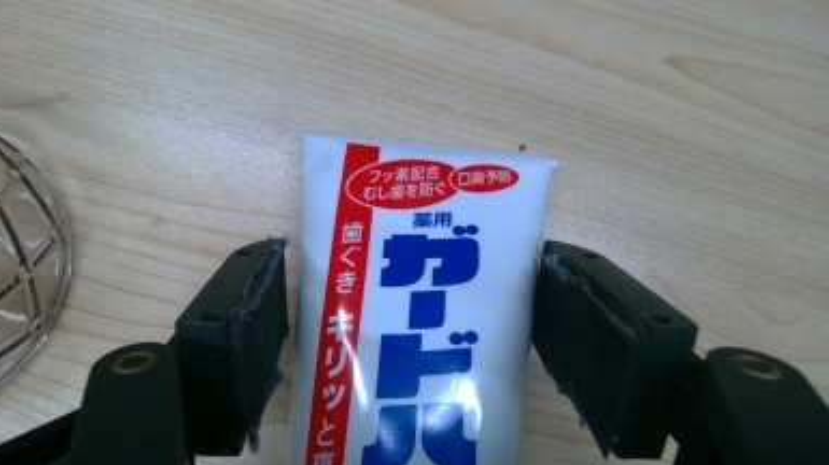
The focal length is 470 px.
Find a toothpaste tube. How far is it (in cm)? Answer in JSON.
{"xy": [425, 212], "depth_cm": 10.0}
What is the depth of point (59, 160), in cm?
11.9
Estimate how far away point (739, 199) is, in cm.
12.5
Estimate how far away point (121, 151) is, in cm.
12.0
